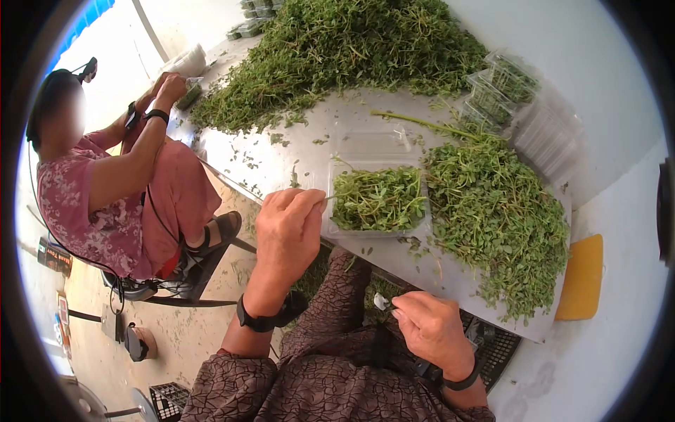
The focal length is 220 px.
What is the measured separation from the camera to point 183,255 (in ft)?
1.89

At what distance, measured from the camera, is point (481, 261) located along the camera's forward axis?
267mm

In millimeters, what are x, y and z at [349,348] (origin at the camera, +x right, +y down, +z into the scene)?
(7, 253, 342)

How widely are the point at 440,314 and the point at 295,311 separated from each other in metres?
0.19

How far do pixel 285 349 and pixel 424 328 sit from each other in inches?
13.80

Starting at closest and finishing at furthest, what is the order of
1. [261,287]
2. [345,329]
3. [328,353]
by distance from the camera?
[261,287] → [328,353] → [345,329]

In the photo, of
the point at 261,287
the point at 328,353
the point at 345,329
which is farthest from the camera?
the point at 345,329

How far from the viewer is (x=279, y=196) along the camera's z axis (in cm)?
22.8

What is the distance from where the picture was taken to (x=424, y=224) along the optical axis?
29.6 centimetres

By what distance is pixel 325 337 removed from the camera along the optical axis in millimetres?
391

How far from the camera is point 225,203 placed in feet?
3.72

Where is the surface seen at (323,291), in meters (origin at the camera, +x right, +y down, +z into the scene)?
(-0.047, 0.170, 0.441)

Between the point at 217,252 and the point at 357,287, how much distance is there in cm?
52.2

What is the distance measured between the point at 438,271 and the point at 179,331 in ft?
4.58

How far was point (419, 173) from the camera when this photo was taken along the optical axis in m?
0.28

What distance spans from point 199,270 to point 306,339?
1.606 ft

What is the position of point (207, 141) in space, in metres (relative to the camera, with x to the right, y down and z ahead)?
(-0.304, -0.154, 0.388)

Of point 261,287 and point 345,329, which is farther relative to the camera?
point 345,329

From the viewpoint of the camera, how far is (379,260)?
28.9 centimetres

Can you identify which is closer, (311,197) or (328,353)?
(311,197)

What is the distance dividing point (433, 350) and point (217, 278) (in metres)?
1.14

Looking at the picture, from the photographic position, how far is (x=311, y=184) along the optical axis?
1.083 feet
